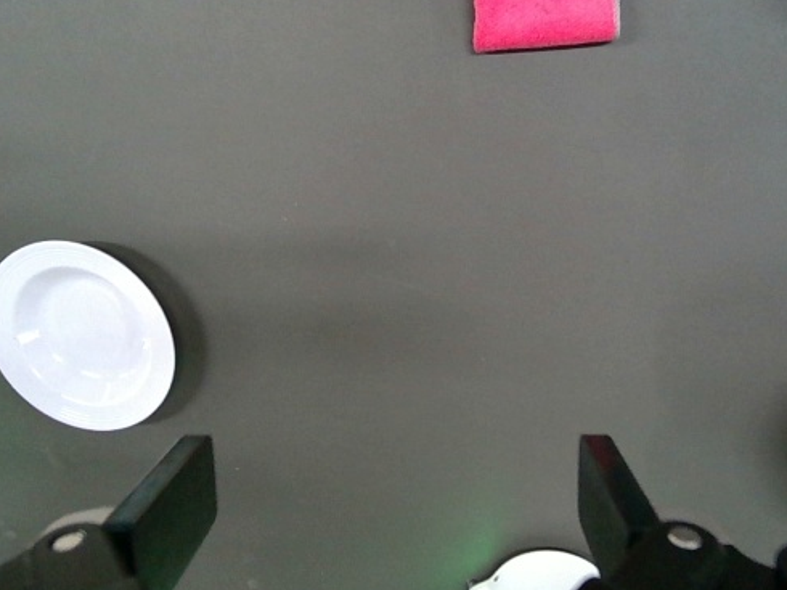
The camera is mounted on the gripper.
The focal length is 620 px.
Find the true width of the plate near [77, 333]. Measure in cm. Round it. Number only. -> 22
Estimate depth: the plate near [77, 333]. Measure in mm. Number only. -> 681
